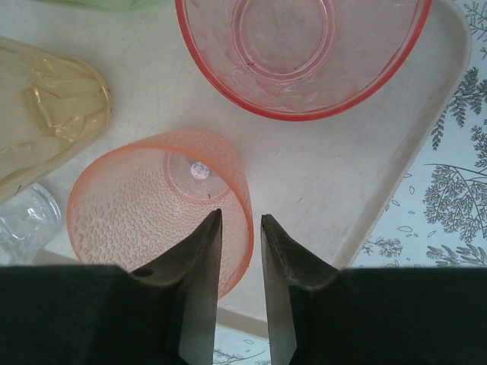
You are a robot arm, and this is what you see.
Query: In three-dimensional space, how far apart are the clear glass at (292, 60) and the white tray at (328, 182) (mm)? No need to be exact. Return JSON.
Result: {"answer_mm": 86}
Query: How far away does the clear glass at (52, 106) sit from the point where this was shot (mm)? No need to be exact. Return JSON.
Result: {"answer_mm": 136}
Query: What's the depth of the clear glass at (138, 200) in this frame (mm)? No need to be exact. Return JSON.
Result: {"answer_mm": 169}
